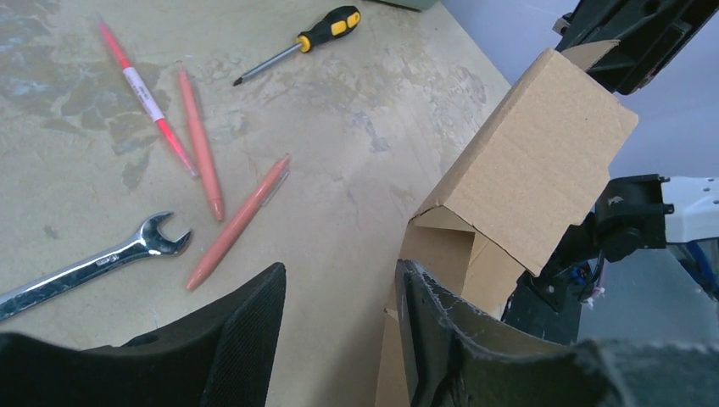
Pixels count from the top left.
Looking at the spot at 204,254 and the spot at 493,232, the camera sits closer to the spot at 493,232.
The spot at 424,35 lies at roughly 556 millimetres from the camera.
Checking the spot at 611,248 against the spot at 220,305, the one with less depth is the spot at 220,305.
Of the spot at 508,164 and the spot at 495,25, the camera is closer to the spot at 508,164.
